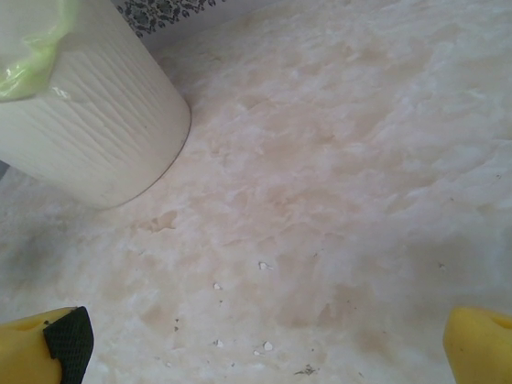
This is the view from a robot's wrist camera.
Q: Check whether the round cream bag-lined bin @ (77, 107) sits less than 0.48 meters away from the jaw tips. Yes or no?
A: Yes
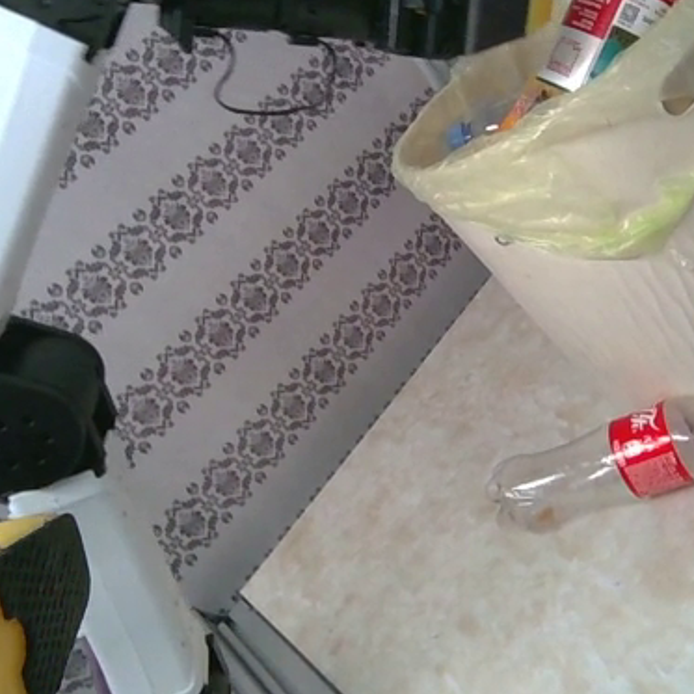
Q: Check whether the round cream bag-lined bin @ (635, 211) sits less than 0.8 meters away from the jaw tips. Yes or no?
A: Yes
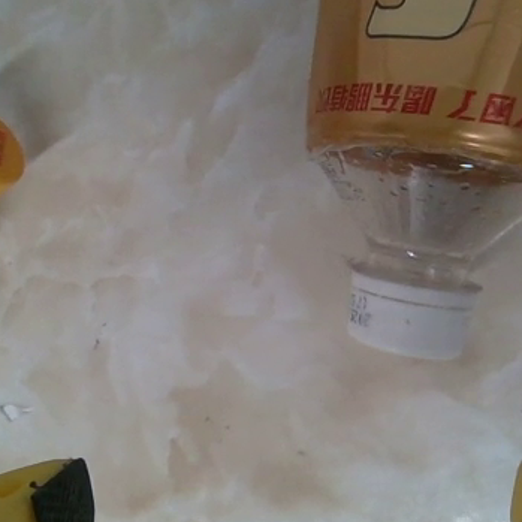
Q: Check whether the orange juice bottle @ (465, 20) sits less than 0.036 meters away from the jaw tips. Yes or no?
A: No
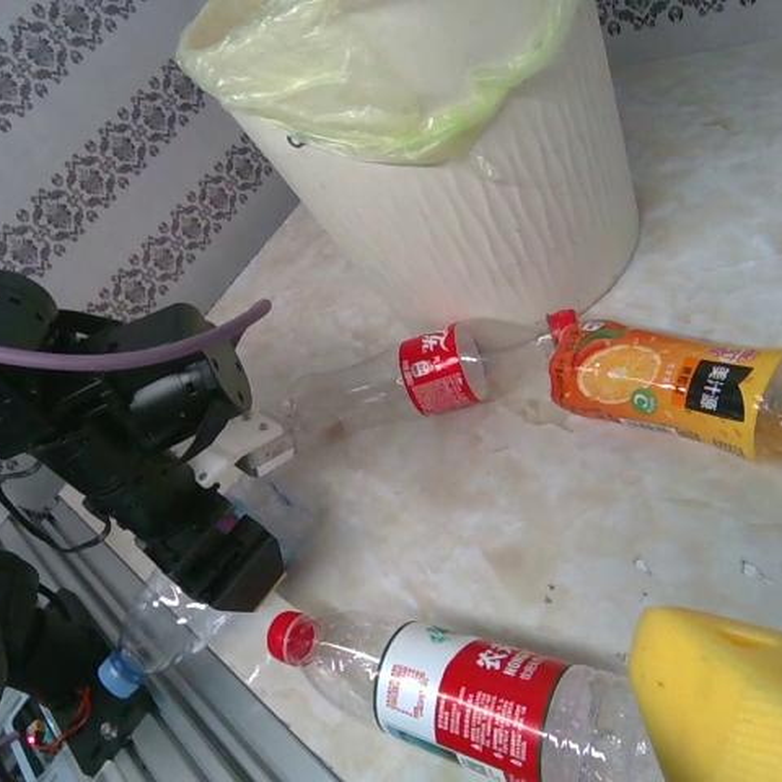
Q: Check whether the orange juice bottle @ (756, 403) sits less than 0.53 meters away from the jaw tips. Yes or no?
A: Yes
